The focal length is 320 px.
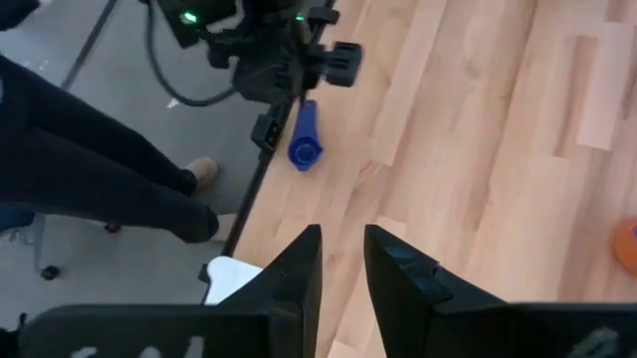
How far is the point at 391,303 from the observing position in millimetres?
82

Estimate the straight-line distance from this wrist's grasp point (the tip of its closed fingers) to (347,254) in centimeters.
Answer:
38.4

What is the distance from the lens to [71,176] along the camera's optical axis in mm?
764

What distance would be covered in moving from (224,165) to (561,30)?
131.6cm

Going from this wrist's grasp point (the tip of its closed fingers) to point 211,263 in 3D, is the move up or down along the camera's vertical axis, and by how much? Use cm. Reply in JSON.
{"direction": "down", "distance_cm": 9.4}

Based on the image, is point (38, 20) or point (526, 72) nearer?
point (526, 72)

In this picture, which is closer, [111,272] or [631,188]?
[631,188]

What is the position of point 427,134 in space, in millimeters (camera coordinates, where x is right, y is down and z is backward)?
(173, -72, -501)

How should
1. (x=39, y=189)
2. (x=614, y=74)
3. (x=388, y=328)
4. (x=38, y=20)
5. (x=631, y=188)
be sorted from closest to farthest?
(x=388, y=328)
(x=631, y=188)
(x=614, y=74)
(x=39, y=189)
(x=38, y=20)

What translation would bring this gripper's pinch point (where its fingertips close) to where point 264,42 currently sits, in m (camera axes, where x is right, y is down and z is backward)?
(-0.062, -0.156, -0.209)

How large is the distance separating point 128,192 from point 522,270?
958mm

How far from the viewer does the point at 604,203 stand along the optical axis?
0.42 metres

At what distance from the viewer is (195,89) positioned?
1667 millimetres

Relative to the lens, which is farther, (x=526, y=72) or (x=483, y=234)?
(x=526, y=72)

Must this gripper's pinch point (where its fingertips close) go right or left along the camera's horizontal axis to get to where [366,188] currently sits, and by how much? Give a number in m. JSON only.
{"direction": "right", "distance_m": 0.067}

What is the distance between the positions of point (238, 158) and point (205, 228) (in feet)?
1.25

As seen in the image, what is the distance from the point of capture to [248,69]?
0.32 m

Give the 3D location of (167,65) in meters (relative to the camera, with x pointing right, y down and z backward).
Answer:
(-0.813, -0.636, -1.754)

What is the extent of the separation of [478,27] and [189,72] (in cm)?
154.3

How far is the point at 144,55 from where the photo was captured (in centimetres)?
181.8

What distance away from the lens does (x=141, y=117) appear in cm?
170.2

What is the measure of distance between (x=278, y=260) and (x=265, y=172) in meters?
0.48

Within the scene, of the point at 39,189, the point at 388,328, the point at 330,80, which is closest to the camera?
the point at 388,328

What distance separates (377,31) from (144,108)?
1.54 metres

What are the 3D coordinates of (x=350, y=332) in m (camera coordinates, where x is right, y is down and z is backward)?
(0.049, 0.213, -0.452)

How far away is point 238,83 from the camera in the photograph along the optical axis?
1.064ft

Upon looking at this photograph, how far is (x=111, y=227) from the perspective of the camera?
4.966ft
